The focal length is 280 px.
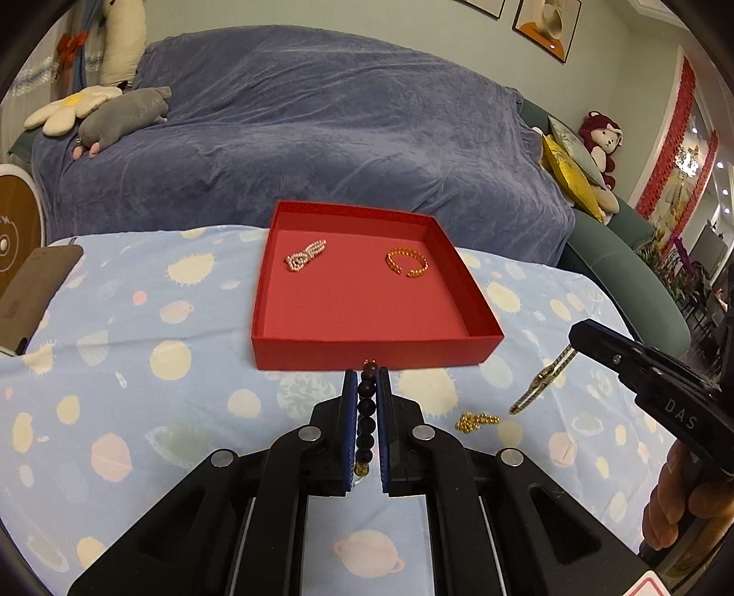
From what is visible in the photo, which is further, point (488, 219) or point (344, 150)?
point (488, 219)

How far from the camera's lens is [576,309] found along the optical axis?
45.4 cm

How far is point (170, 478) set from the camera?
5.90 inches

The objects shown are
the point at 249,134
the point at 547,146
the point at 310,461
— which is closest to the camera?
the point at 310,461

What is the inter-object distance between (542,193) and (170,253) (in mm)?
1318

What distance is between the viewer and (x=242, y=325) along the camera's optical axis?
0.883 feet

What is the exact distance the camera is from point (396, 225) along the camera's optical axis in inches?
16.84

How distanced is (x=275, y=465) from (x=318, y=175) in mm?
799

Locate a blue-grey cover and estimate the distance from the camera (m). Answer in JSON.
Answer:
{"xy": [321, 138], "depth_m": 0.779}

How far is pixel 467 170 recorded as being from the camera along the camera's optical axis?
2.944ft

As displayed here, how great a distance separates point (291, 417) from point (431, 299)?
0.229 meters

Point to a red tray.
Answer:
[367, 355]

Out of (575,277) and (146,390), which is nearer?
(146,390)

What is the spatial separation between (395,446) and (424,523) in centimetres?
17.2

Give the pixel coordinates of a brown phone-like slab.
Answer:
(32,294)

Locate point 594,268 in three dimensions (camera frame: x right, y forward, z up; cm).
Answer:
(91.6, 88.2, 16.1)

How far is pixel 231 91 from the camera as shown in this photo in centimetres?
80.9

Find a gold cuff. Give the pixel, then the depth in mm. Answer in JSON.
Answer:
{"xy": [406, 266], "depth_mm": 401}

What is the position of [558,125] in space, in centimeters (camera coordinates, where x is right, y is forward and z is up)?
(118.6, 120.4, 114.4)

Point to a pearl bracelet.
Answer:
(305, 255)

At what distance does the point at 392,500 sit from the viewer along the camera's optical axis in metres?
0.188

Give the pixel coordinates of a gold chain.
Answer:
(477, 420)

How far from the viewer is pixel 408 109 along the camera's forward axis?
0.989 metres
